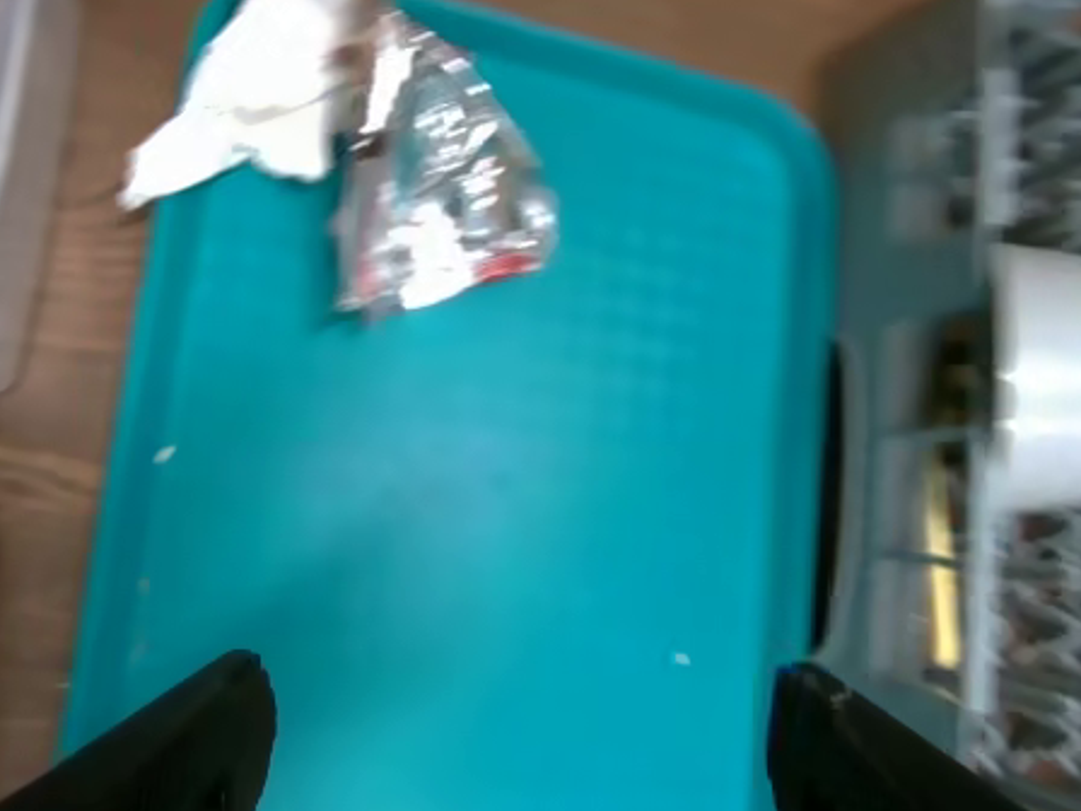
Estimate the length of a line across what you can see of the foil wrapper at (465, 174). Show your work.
Real size: about 7.8 cm
Opposite edges: (351, 157), (545, 187)
Size in pixels = sqrt((545 - 351)^2 + (187 - 157)^2) = 196 px
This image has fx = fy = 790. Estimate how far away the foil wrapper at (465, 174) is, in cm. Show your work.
Distance = focal length * real size / size in pixels = 790 * 7.8 / 196 = 31.4 cm
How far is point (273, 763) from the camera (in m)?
0.30
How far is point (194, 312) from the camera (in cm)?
31.3
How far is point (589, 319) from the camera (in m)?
0.36
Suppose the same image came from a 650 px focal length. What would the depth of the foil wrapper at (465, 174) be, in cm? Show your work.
Distance = focal length * real size / size in pixels = 650 * 7.8 / 196 = 25.9 cm
